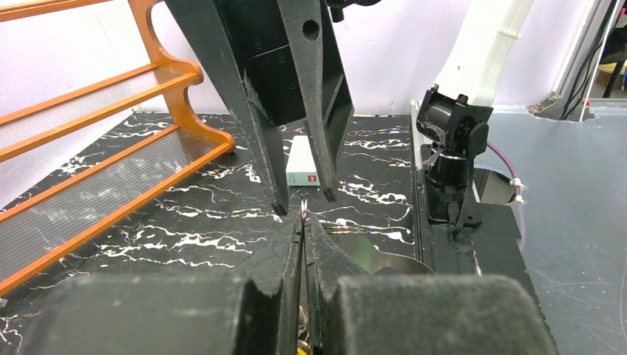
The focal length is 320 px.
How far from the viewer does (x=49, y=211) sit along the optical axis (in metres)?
0.529

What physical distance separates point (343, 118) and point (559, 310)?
1.085ft

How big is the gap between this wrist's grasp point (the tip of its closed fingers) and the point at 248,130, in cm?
5.0

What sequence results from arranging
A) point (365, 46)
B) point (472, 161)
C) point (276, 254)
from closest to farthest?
point (276, 254) < point (472, 161) < point (365, 46)

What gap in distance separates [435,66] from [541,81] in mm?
217

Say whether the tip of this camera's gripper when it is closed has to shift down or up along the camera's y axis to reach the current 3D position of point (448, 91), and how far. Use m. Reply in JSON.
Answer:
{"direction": "up", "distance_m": 0.133}

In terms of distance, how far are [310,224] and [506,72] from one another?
27.97 inches

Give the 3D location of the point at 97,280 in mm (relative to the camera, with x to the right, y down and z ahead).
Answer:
(-22, 10, 33)

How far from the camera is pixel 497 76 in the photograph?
1.276 feet

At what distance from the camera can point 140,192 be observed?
1.821 ft

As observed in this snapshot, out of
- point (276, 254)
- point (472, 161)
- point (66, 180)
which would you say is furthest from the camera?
point (66, 180)

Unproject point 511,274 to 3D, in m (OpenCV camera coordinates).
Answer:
(0.238, 0.110, 0.369)

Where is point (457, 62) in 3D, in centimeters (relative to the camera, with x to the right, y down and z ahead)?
(18.8, -14.8, 39.8)

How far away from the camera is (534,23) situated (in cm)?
59.4

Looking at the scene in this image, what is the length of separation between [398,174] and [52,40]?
0.733 metres

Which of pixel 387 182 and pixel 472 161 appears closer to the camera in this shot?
pixel 472 161

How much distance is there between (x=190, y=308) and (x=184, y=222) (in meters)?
0.495

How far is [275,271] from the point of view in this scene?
0.080m

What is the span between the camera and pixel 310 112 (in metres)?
0.149

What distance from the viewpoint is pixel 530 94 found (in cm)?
67.3

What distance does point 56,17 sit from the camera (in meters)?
0.644

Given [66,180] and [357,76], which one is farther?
[357,76]

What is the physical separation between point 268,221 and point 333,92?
0.330 metres

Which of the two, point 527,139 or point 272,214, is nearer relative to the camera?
point 272,214

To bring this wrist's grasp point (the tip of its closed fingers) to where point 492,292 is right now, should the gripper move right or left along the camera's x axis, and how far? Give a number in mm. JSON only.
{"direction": "right", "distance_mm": 21}

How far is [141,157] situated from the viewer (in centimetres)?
64.3

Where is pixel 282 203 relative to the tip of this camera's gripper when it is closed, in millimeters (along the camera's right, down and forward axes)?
(-10, -7, 4)
